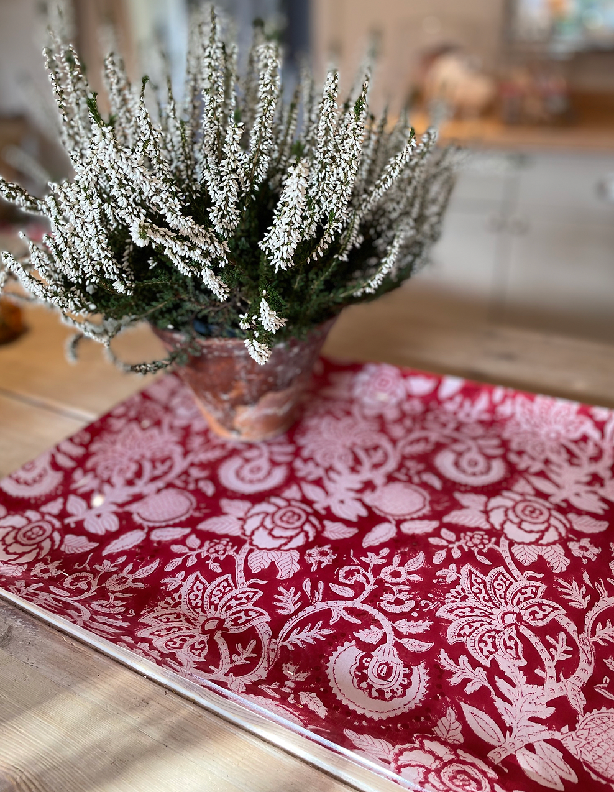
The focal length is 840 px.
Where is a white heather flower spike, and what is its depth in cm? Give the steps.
Pixel: (288, 219)
Endpoints: (275, 271), (303, 159)
Size in pixels = √((303 - 275)² + (271 - 159)²) = 115 px
Actual size ≈ 7.6 cm
Distance = focal length · actual size / size in pixels = 840 · 7.6 / 115 = 55.5 cm
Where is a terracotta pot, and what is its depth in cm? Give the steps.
Pixel: (248, 382)
Endpoints: (185, 382), (309, 382)
Size in pixels = 309 - 185 = 124 px
Actual size ≈ 10.2 cm
Distance = focal length · actual size / size in pixels = 840 · 10.2 / 124 = 69.1 cm
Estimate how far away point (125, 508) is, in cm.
67.1
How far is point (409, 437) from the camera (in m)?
0.751
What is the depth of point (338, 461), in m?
0.720
